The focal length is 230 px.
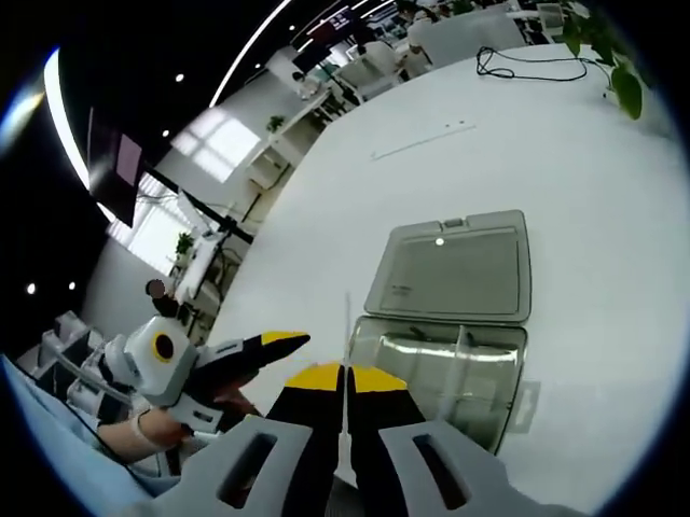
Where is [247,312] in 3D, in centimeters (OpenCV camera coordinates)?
(-24.3, 12.3, 51.7)

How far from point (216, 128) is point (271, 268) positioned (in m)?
5.205

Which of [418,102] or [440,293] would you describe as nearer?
[440,293]

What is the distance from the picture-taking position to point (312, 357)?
30.4cm

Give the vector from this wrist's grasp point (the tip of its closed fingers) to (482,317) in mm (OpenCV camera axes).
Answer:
(108, -17, 34)

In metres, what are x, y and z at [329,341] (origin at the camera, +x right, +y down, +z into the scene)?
(-0.022, 0.108, 0.298)

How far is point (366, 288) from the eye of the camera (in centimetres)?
30.7

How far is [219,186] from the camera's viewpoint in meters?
4.034

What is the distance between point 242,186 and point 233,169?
1.471 feet

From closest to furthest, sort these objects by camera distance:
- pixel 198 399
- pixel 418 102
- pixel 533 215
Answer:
pixel 198 399, pixel 533 215, pixel 418 102

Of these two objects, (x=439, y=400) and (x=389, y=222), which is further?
(x=389, y=222)

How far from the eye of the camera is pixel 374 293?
0.243 meters

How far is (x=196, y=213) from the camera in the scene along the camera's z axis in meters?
0.672

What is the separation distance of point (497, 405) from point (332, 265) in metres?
0.314

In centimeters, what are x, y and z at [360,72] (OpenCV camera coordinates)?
(13.0, -167.0, 147.5)

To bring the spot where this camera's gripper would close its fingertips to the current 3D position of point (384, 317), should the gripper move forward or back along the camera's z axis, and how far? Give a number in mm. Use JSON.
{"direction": "forward", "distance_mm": 92}

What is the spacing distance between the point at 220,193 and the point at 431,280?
16.126 ft

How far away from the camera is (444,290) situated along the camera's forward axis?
20.0cm

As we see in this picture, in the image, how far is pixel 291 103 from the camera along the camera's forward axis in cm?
472.8

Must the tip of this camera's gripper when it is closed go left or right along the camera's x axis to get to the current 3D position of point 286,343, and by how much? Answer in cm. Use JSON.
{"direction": "left", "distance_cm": 6.5}

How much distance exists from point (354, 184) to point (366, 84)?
1817 mm

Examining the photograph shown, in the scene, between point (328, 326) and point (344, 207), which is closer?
point (328, 326)

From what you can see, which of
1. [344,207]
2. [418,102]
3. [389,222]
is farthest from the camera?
[418,102]

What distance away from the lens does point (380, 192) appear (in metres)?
0.404

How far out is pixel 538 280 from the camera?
0.158 m

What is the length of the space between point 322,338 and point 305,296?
0.329ft

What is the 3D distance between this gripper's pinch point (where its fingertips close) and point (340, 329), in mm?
175
